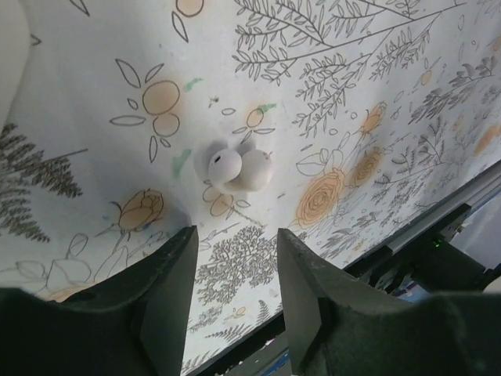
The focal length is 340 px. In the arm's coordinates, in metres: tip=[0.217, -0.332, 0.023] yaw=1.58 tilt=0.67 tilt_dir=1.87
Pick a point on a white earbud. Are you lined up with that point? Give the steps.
White earbud: pixel (239, 172)
Where the gripper would land if it went straight down: (218, 217)
Error right in the image ~ 0.008 m
Error up in the image ~ 0.025 m
Image right, in the arm's axes = (cos(yaw), sin(yaw)) = (cos(1.58), sin(1.58)) = (-0.009, 1.000)
Image up, in the arm's axes = (-sin(yaw), cos(yaw)) = (-1.000, -0.009)
Move = error right * image right + error up * image up = 0.008 * (-0.009, 1.000) + 0.025 * (-1.000, -0.009) = (-0.025, 0.008) m
Target = tip + move = (0.217, -0.332) + (-0.025, 0.008) = (0.192, -0.324) m
Length of the move = sqrt((-0.025)**2 + 0.008**2) = 0.026 m
Lined up (within 0.02 m)? 0.026 >= 0.02, so no
